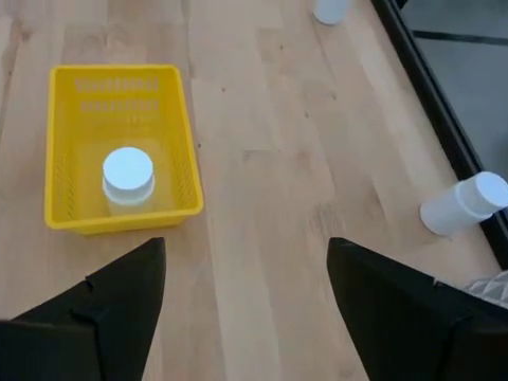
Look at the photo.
The answer for where the white cap @ (x=487, y=194) is vertically in the image relative to the basket @ (x=118, y=109) is down.
Direction to move the gripper sideways, toward the basket @ (x=118, y=109): left.
To place the white cap @ (x=487, y=194) at the basket @ (x=118, y=109), the robot would have to move it horizontally to the left in the image.
